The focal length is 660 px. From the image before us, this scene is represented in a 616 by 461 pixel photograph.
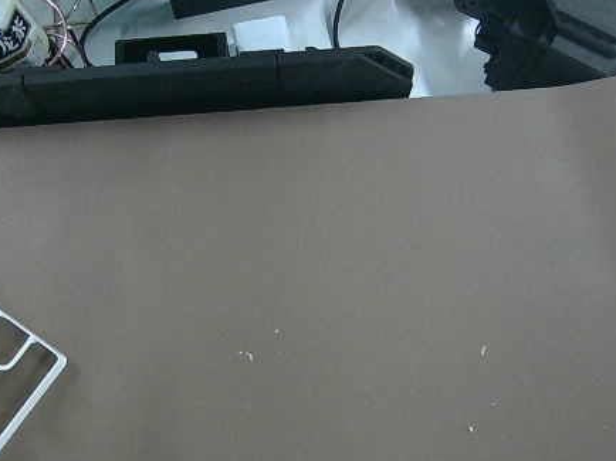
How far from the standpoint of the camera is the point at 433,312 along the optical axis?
474 millimetres

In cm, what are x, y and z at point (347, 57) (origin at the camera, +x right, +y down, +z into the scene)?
(2.8, -12.6, 48.2)

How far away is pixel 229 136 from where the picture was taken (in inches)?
20.20

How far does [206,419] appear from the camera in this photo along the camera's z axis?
44.9 cm

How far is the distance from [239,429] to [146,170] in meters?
0.204

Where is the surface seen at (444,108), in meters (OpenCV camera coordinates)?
(0.108, -0.096, 0.523)

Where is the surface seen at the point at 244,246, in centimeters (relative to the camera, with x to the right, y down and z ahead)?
(-4.7, 1.2, 48.7)

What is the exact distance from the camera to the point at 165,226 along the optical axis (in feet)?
1.610

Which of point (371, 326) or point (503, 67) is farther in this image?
point (503, 67)

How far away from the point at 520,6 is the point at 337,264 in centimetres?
28.1

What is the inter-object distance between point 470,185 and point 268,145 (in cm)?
15.7

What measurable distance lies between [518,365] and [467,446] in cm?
6.7

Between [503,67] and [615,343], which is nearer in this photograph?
[615,343]

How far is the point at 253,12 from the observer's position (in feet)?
2.188

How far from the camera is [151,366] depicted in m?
0.459

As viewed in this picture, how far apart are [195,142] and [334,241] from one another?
0.438 feet

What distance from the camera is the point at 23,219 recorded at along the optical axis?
49.1 cm

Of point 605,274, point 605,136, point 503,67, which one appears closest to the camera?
point 605,274

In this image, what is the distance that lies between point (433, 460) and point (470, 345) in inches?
3.27

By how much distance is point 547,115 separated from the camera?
0.521m

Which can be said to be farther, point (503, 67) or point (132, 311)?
point (503, 67)

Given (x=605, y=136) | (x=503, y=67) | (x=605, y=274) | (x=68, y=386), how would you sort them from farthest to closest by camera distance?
(x=503, y=67) > (x=605, y=136) > (x=605, y=274) > (x=68, y=386)

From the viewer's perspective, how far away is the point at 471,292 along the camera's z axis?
1.570ft
